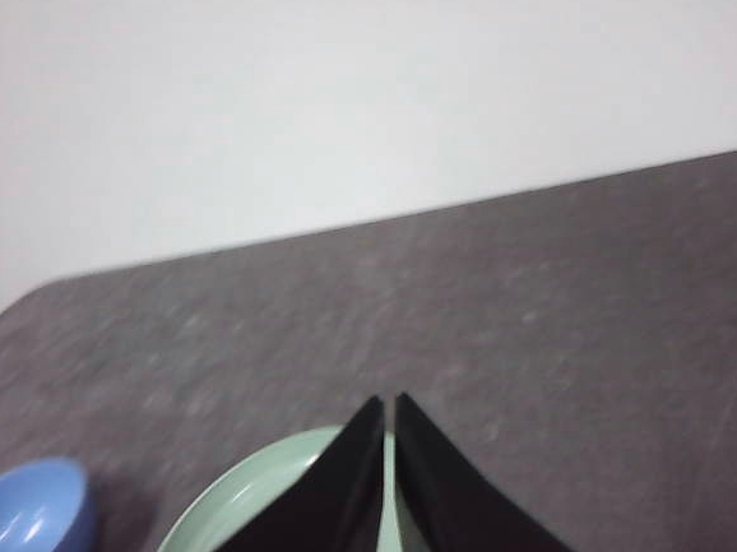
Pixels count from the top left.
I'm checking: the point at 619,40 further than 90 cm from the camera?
no
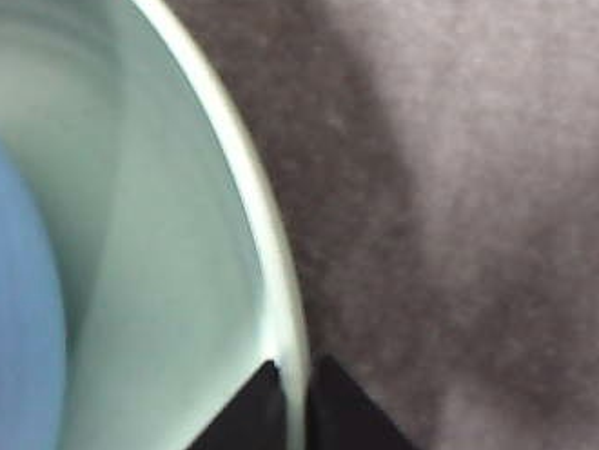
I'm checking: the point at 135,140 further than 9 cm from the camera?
yes
